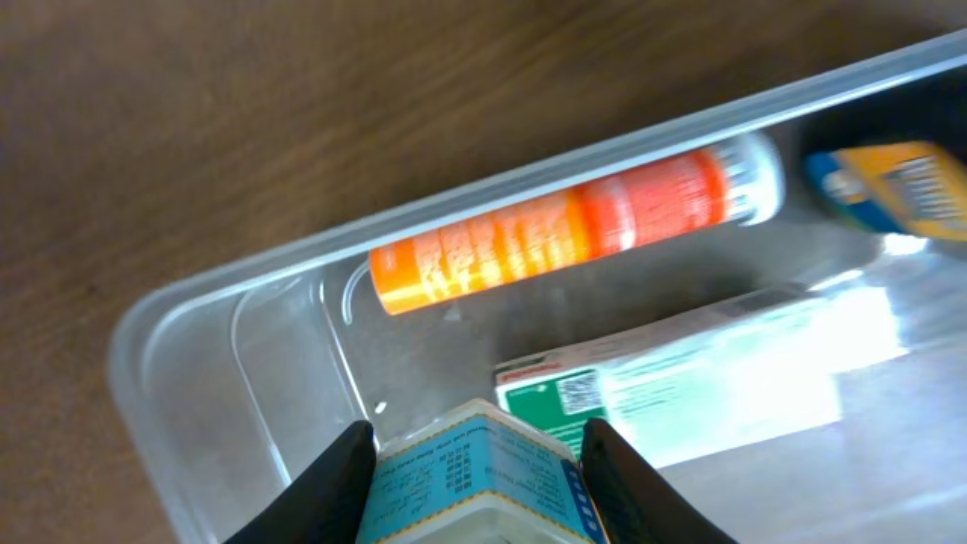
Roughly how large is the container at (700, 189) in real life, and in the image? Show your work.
Real span ≈ 13.7 cm
Edge pixels: (376, 291), (780, 170)
Span in pixels = √((780 − 376)² + (291 − 170)²) = 422 px
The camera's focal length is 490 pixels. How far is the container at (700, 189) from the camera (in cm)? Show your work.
Distance from the camera = focal length × real span ÷ span in pixels = 490 × 13.7 ÷ 422 = 15.9 cm
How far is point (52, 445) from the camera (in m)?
0.216
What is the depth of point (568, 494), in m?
0.082
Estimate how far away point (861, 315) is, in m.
0.204
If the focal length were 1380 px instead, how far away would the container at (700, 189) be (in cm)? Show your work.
Distance from the camera = focal length × real span ÷ span in pixels = 1380 × 13.7 ÷ 422 = 44.8 cm
